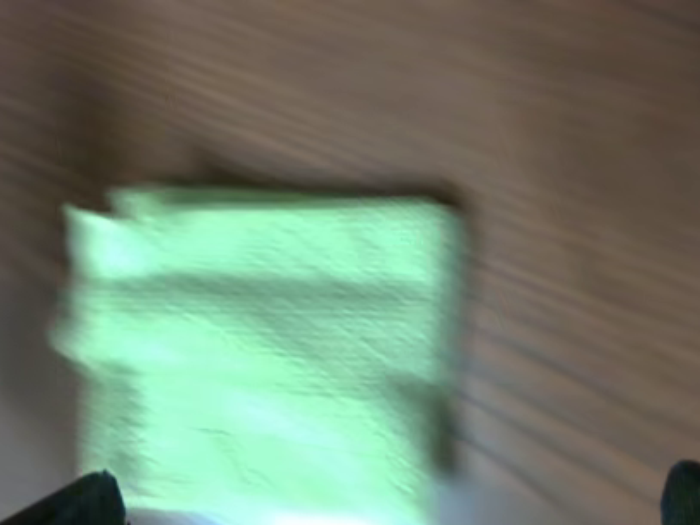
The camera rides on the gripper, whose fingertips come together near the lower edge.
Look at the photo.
**Question:** Along the approach direction, how far must the gripper still advance to reach the cloth @ x=253, y=334? Answer in metres.
**Answer:** 0.122 m

**Question:** Identify whether the cloth @ x=253, y=334 is left or right of the gripper in the image.
**Answer:** Left

